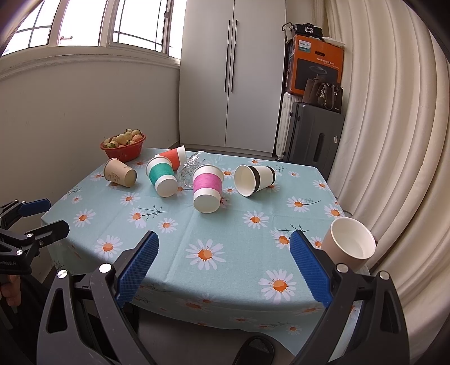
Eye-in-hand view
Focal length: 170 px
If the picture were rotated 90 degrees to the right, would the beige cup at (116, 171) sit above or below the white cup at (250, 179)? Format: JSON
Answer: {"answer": "above"}
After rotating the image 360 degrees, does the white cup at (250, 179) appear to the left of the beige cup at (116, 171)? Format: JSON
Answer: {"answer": "no"}
